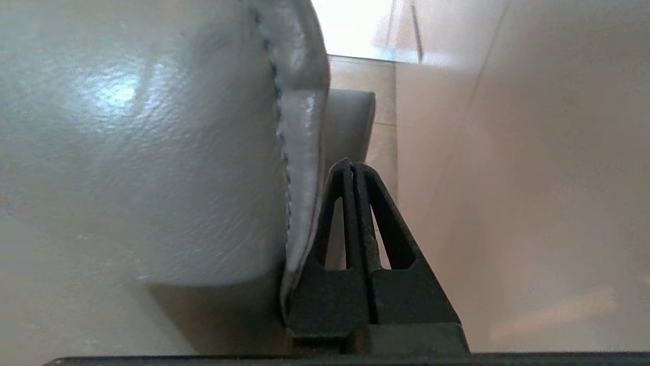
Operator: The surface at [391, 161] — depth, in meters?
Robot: 1.195 meters
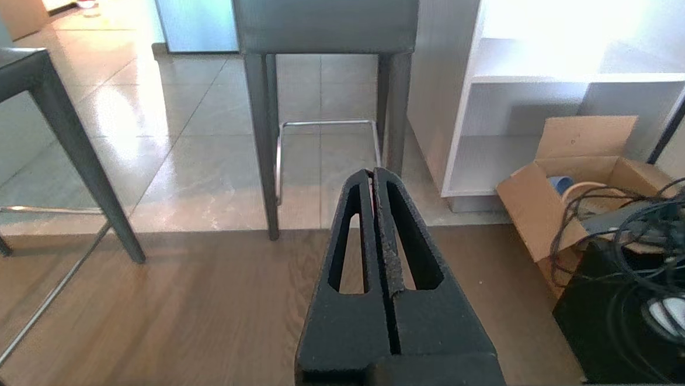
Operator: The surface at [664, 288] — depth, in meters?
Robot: 0.606 meters
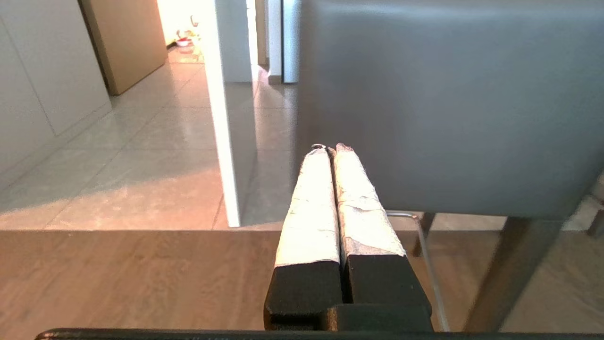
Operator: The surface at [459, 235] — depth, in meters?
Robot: 1.155 meters
